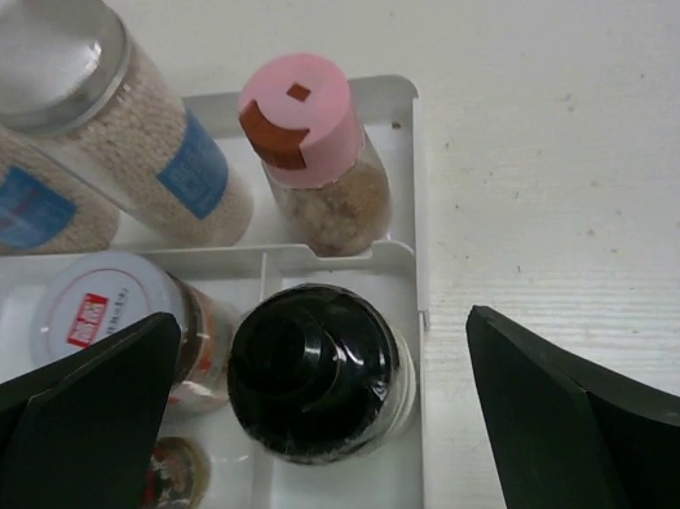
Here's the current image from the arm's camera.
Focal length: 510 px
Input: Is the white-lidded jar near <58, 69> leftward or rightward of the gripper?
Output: I'm going with left.
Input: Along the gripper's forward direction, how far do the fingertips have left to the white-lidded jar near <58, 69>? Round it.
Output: 8 centimetres forward.
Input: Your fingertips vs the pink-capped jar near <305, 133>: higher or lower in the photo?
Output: The fingertips are lower in the photo.
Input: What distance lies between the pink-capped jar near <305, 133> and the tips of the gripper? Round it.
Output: 8 centimetres from the fingertips.
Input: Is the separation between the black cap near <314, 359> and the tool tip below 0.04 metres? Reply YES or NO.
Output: YES.
